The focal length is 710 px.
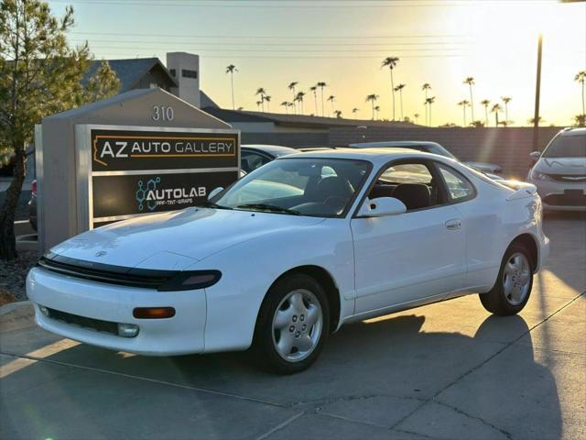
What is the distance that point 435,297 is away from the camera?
5.87 meters

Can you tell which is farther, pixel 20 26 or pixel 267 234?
pixel 20 26

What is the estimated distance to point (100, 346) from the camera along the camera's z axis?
4473mm

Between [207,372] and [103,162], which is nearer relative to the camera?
[207,372]

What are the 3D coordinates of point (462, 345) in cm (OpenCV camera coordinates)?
(136, 100, 568)

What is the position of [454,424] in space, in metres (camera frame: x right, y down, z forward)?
(0.92, 1.17, 4.05)

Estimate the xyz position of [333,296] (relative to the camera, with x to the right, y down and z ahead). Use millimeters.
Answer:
(293, 550, 5102)

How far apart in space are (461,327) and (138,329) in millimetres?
3070

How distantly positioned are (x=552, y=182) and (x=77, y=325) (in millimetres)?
11686

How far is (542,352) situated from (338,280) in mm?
1744

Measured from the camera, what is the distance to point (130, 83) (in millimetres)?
31422

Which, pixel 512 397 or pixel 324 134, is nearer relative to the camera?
pixel 512 397

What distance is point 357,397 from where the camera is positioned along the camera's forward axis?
448cm

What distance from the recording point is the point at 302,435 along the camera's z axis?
3.90 metres

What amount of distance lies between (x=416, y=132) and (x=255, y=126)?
72.5ft

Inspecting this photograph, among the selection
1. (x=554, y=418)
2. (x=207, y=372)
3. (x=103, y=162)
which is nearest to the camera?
(x=554, y=418)

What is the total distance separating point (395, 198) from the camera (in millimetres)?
5523

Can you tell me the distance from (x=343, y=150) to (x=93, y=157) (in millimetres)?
2730

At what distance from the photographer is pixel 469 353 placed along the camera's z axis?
544 cm

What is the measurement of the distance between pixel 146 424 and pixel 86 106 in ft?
15.3

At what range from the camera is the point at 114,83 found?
11016 millimetres

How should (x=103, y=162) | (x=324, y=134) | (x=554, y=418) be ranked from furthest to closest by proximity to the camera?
(x=324, y=134) > (x=103, y=162) > (x=554, y=418)

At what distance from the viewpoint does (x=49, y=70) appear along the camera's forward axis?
882 centimetres
